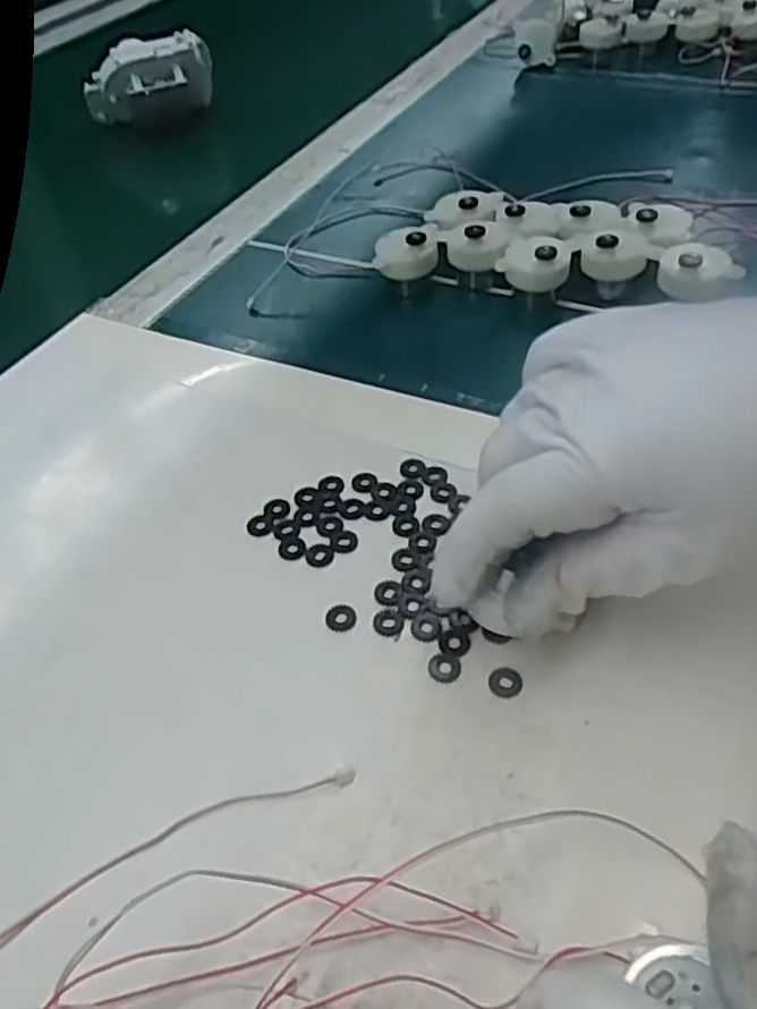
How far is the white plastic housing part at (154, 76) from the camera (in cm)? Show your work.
Opposite edges: (82, 89), (212, 68)
True size ≈ 10.0 cm
Size in pixels = √((212 − 82)² + (89 − 68)²) = 132 px
Focal length ≈ 780 px
Depth = focal length × true size / size in pixels = 780 × 10.0 / 132 = 59.1 cm
